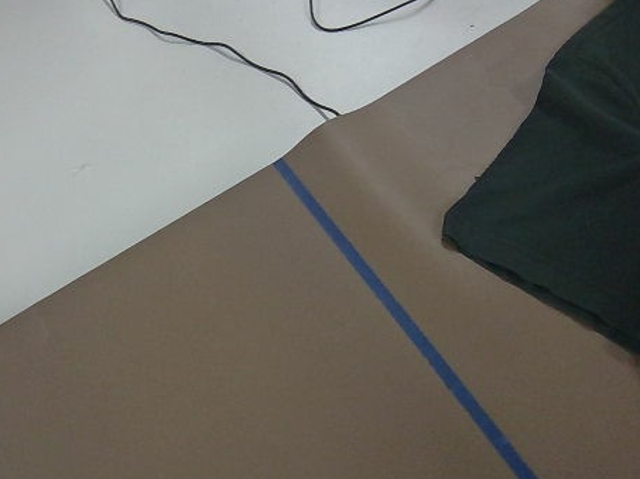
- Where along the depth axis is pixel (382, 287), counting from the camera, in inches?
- 18.9 inches.
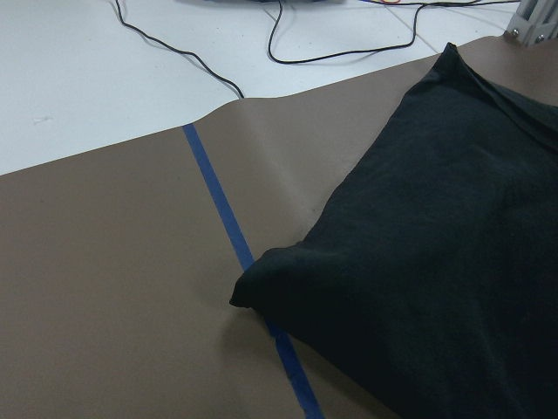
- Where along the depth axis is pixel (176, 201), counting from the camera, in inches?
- 12.6 inches.
